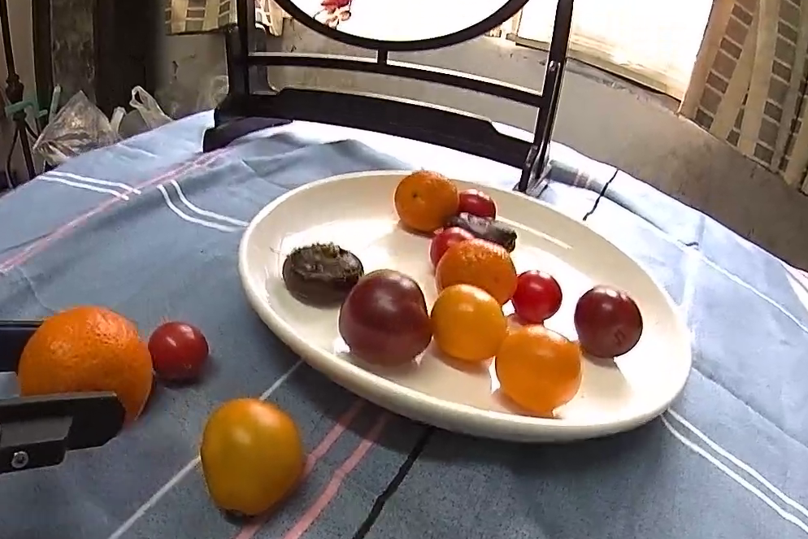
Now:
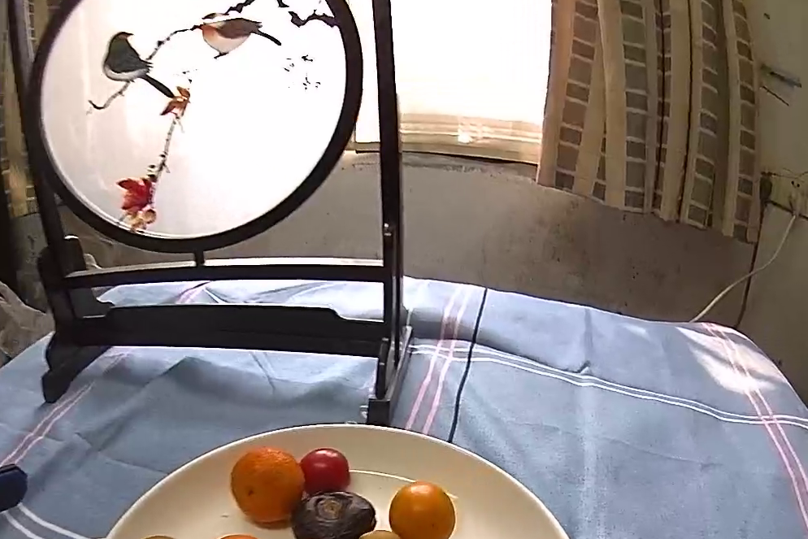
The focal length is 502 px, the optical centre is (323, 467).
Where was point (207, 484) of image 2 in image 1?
[368, 198]
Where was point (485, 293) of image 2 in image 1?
[616, 172]
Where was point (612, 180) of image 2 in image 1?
[746, 130]
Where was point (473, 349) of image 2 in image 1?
[600, 199]
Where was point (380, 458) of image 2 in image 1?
[520, 216]
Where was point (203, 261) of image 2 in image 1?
[385, 59]
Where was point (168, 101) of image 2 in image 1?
out of view
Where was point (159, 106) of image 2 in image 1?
out of view
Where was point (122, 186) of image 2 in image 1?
out of view
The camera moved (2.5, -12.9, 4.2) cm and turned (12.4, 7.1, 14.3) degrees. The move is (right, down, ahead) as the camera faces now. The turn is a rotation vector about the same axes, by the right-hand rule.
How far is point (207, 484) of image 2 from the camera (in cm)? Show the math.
Match in image 1: (368, 198)
Lens distortion: too large to triangulate
Depth by eye ≈ 30.5 cm
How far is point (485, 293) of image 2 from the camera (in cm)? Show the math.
Match in image 1: (616, 172)
Lens distortion: too large to triangulate
Depth by eye ≈ 55.7 cm
